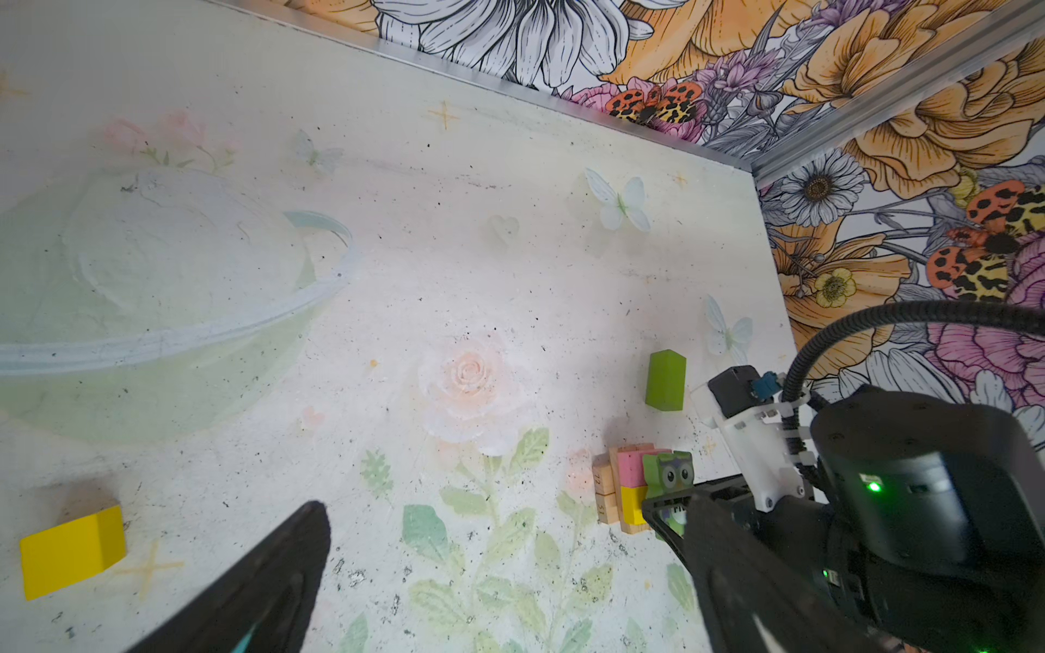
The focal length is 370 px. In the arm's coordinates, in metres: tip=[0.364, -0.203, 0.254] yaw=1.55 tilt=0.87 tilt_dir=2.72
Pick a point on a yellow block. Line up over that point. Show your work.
Yellow block: at (632, 504)
Where the gripper would land: (382, 471)
Gap right in the picture ≈ 0.223 m
Gap up in the picture ≈ -0.032 m
Picture right, in the arm's axes = (cos(yaw), sin(yaw)) = (cos(1.55), sin(1.55)) = (0.021, 1.000)
Picture up, in the arm's axes = (-sin(yaw), cos(yaw)) = (-1.000, 0.021)
Move = gap right × picture right + gap up × picture up = 0.223 × (0.021, 1.000) + (-0.032) × (-1.000, 0.021) = (0.037, 0.222) m
Goal = tip + move = (0.364, -0.203) + (0.037, 0.222) = (0.401, 0.019) m
Length of the move = √(0.037² + 0.222²) = 0.225 m
Lined up to begin with (within 0.02 m)? 0.225 ≥ 0.02, so no
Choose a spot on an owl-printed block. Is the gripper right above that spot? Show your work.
Owl-printed block: at (670, 475)
Where the gripper would land: (382, 471)
Gap right in the picture ≈ 0.250 m
Gap up in the picture ≈ -0.008 m
Picture right, in the arm's axes = (cos(yaw), sin(yaw)) = (cos(1.55), sin(1.55)) = (0.021, 1.000)
Picture up, in the arm's axes = (-sin(yaw), cos(yaw)) = (-1.000, 0.021)
Move = gap right × picture right + gap up × picture up = 0.250 × (0.021, 1.000) + (-0.008) × (-1.000, 0.021) = (0.013, 0.250) m
Goal = tip + move = (0.364, -0.203) + (0.013, 0.250) = (0.377, 0.047) m
Length of the move = √(0.013² + 0.250²) = 0.250 m
Lined up (within 0.02 m)? 0.250 ≥ 0.02, so no
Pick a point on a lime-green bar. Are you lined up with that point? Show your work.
Lime-green bar: at (665, 380)
Where the gripper would land: (382, 471)
Gap right in the picture ≈ 0.300 m
Gap up in the picture ≈ 0.083 m
Picture right, in the arm's axes = (cos(yaw), sin(yaw)) = (cos(1.55), sin(1.55)) = (0.021, 1.000)
Picture up, in the arm's axes = (-sin(yaw), cos(yaw)) = (-1.000, 0.021)
Move = gap right × picture right + gap up × picture up = 0.300 × (0.021, 1.000) + 0.083 × (-1.000, 0.021) = (-0.077, 0.302) m
Goal = tip + move = (0.364, -0.203) + (-0.077, 0.302) = (0.287, 0.099) m
Length of the move = √((-0.077)² + 0.302²) = 0.312 m
Lined up (within 0.02 m)? 0.312 ≥ 0.02, so no
